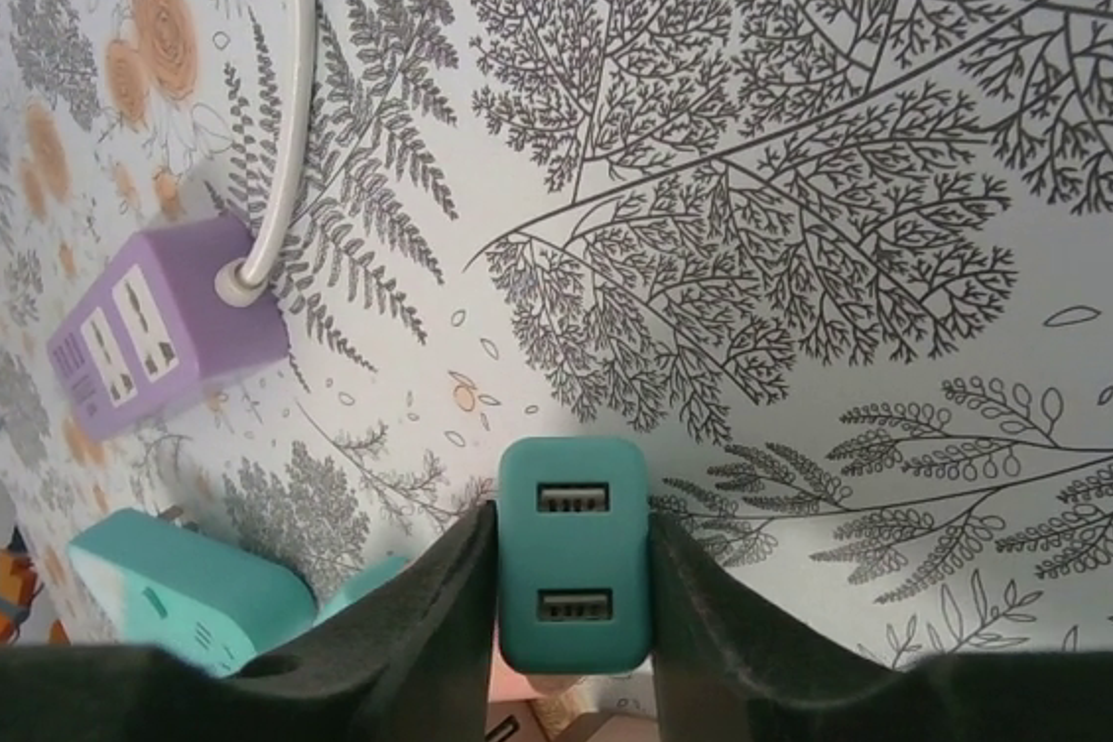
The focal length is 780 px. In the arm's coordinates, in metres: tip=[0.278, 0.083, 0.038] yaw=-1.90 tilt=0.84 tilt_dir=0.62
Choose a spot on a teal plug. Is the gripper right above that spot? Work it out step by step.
Teal plug: at (574, 607)
Spot straight below the gripper: (658, 478)
Gap right in the picture ≈ 0.016 m, ignoring height (the point only appears left of the landing spot because of the viewpoint)
Gap up in the picture ≈ -0.002 m
Picture right, in the arm's axes = (cos(yaw), sin(yaw)) = (cos(-1.90), sin(-1.90)) = (-0.323, -0.946)
Picture up, in the arm's axes = (-sin(yaw), cos(yaw)) = (0.946, -0.323)
Move = gap right · picture right + gap up · picture up = 0.016 · (-0.323, -0.946) + (-0.002) · (0.946, -0.323) = (-0.007, -0.014) m
Target = tip + move = (0.278, 0.083) + (-0.007, -0.014) = (0.271, 0.069) m
Distance to move = √((-0.007)² + (-0.014)²) = 0.016 m
Lined up (within 0.02 m)? 0.016 < 0.02, so yes
